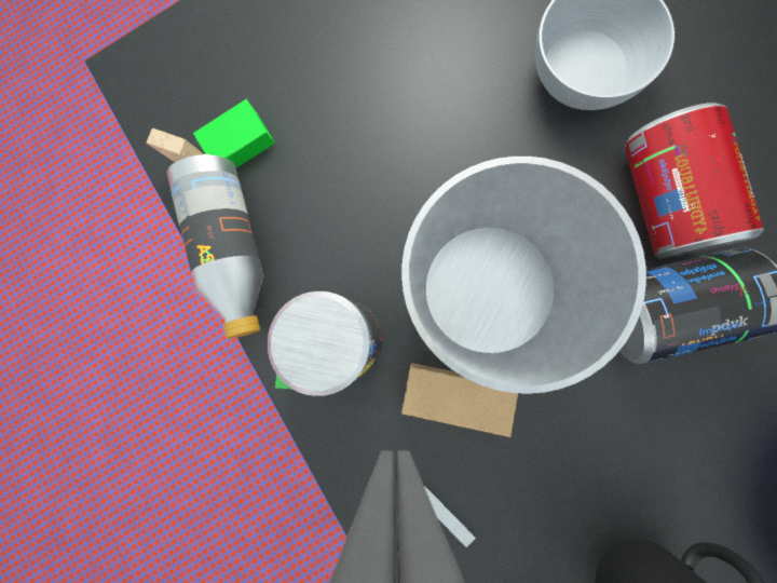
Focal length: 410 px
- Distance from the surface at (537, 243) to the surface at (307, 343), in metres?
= 0.230
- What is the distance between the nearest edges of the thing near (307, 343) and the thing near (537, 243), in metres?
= 0.032
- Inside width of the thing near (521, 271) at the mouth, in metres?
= 0.144
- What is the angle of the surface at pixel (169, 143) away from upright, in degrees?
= 89
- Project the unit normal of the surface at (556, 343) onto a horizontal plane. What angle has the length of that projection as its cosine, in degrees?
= 8
